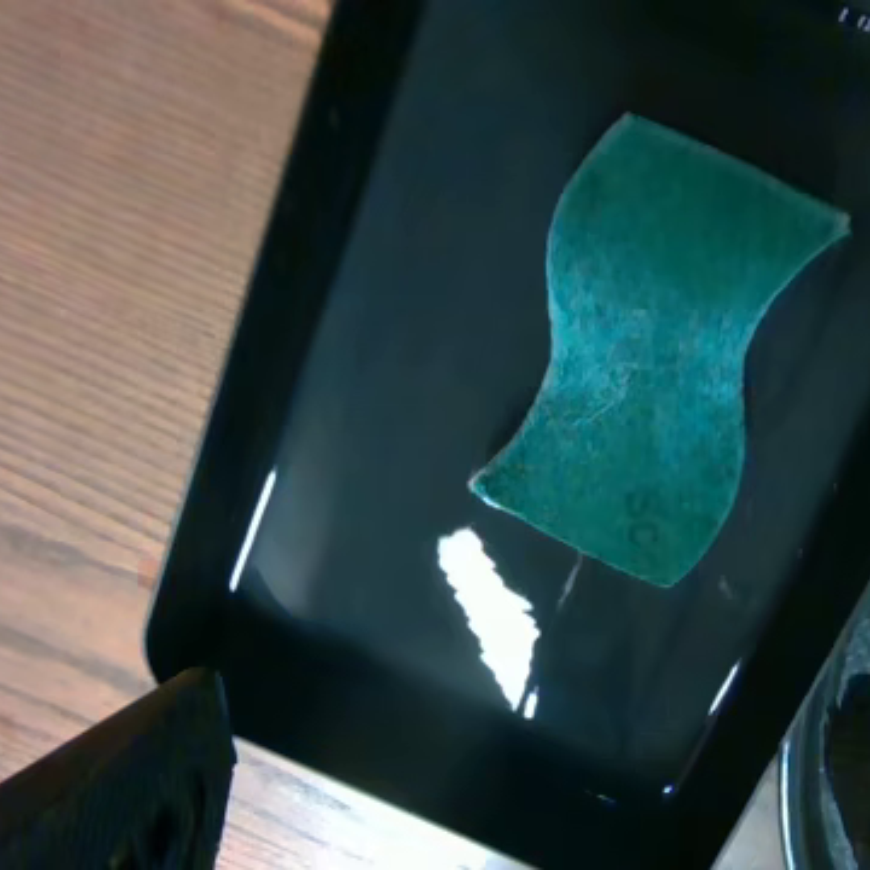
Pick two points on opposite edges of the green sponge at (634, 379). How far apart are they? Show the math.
Real size: about 11.3 cm
Edges: (566, 542), (728, 157)
Size in the image = sqrt((728 - 566)^2 + (542 - 157)^2) = 418 px
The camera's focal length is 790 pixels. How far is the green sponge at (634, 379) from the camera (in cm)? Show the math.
Distance = focal length * real size / size in the image = 790 * 11.3 / 418 = 21.4 cm
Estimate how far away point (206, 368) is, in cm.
26.4
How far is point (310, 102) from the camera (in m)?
0.201
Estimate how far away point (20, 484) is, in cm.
28.2
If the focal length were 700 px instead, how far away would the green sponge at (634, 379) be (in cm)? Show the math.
Distance = focal length * real size / size in the image = 700 * 11.3 / 418 = 18.9 cm
